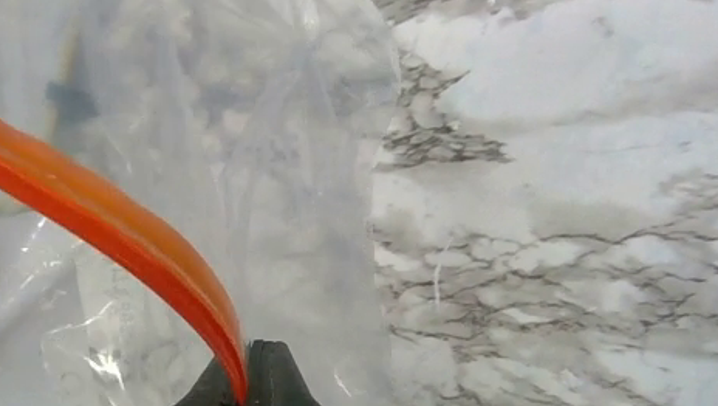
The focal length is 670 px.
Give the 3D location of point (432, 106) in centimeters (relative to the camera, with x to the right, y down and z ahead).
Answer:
(4.0, -5.4, 39.2)

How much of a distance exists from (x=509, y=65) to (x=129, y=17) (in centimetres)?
25.6

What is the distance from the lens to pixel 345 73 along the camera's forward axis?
416 millimetres

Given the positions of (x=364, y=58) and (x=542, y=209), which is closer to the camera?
(x=542, y=209)

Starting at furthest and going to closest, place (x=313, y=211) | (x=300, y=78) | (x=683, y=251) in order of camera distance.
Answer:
(x=300, y=78)
(x=313, y=211)
(x=683, y=251)

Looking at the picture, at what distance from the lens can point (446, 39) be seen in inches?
15.77

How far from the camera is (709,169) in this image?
13.17 inches

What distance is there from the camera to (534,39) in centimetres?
38.2

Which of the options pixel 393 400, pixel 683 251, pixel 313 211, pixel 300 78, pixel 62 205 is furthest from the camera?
pixel 300 78

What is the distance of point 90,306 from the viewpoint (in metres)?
0.380

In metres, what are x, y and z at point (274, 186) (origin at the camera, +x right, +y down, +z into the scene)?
(-0.052, -0.010, 0.410)

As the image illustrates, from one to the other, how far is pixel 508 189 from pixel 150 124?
0.780 feet

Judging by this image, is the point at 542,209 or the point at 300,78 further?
the point at 300,78

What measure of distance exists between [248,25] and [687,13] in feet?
0.818

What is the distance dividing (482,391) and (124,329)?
0.666 feet

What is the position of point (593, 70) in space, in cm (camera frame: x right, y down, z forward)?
(11.9, -6.7, 36.7)

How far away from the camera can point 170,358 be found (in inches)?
14.79

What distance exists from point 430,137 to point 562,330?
126 mm

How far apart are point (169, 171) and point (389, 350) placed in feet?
0.623

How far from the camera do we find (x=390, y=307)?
36.5 cm

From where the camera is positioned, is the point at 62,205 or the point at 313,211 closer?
the point at 62,205

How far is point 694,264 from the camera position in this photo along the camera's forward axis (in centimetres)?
32.5

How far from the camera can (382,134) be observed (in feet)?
1.303
